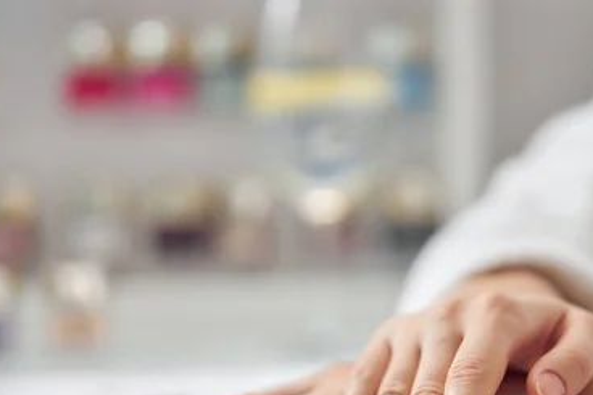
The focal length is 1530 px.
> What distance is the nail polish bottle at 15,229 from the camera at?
Approximately 4.6 feet
